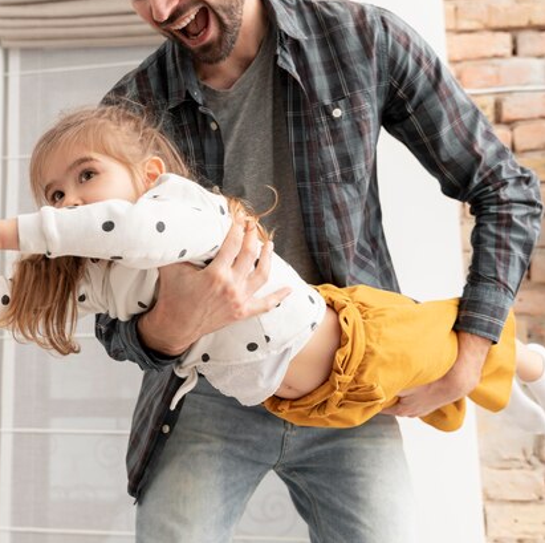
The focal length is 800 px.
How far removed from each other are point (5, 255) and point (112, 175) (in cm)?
144

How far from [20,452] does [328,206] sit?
1.50 meters

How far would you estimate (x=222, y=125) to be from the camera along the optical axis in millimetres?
1528

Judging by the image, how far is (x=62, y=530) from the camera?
7.92ft

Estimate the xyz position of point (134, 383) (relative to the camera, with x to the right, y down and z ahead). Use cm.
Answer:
(-42, 34, 243)

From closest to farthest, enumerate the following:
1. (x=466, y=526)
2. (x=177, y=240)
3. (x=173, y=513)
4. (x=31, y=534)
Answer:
1. (x=177, y=240)
2. (x=173, y=513)
3. (x=466, y=526)
4. (x=31, y=534)

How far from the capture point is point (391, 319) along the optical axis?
52.0 inches

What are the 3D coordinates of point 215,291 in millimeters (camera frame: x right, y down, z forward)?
(-83, 29, 1164)

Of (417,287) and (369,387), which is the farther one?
(417,287)

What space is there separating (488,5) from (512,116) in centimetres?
31

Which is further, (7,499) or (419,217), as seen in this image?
(7,499)

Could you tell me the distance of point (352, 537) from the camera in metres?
1.39

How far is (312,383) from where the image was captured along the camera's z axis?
4.26 feet

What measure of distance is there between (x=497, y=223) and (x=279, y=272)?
46 centimetres

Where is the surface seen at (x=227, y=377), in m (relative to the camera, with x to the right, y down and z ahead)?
(-0.07, 0.17, 1.26)

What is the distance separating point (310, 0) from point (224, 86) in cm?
23

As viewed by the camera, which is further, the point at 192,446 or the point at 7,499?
the point at 7,499

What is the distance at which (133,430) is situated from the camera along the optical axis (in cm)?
151

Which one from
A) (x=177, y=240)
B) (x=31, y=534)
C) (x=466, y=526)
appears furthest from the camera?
(x=31, y=534)

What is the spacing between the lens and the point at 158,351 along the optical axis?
1255 millimetres

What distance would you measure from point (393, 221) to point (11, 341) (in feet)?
4.14

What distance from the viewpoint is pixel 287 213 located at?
1.51 meters

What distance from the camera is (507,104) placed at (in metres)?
2.16
